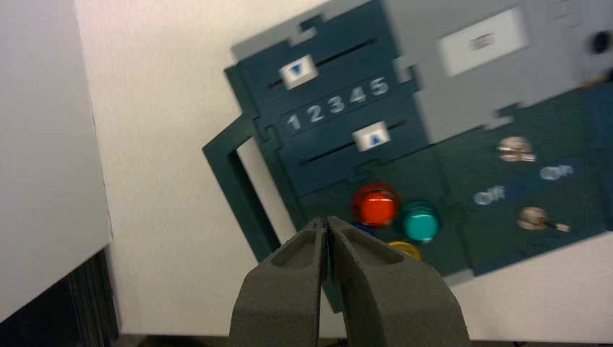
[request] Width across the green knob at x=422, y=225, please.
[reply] 0.9 in.
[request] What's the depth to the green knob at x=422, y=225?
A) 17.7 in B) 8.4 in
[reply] B)
